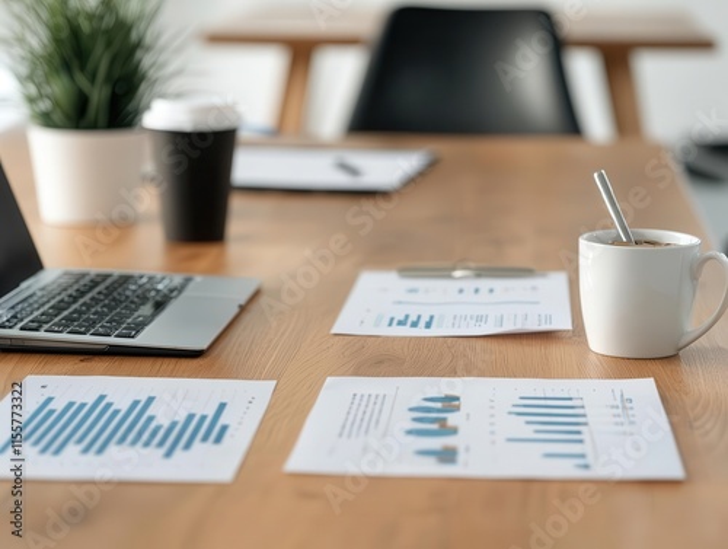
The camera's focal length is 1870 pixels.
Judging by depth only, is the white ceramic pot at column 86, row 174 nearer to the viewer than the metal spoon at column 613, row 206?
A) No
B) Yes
A
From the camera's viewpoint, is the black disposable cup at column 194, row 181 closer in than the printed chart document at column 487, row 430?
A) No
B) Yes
A
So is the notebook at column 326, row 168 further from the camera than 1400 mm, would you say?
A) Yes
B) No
A
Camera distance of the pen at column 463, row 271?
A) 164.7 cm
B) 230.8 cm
A
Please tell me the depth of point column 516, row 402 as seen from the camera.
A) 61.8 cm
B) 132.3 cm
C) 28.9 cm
B
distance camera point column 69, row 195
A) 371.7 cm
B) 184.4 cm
B
